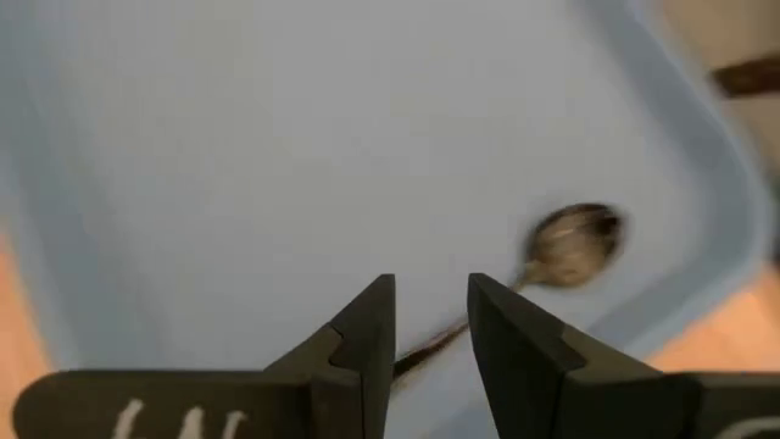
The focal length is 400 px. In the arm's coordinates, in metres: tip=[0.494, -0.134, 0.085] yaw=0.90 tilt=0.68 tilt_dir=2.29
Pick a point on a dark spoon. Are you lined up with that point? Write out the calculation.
Dark spoon: at (569, 244)
Going straight down, the gripper lands at: (391, 312)
Gap right in the picture ≈ 0.093 m
Gap up in the picture ≈ 0.036 m
Picture right, in the arm's axes = (cos(yaw), sin(yaw)) = (cos(0.90), sin(0.90)) = (0.622, 0.783)
Picture up, in the arm's axes = (-sin(yaw), cos(yaw)) = (-0.783, 0.622)
Move = gap right · picture right + gap up · picture up = 0.093 · (0.622, 0.783) + 0.036 · (-0.783, 0.622) = (0.030, 0.095) m
Goal = tip + move = (0.494, -0.134) + (0.030, 0.095) = (0.524, -0.039) m
Distance to move = √(0.030² + 0.095²) = 0.100 m
Lined up (within 0.02 m)? 0.100 ≥ 0.02, so no
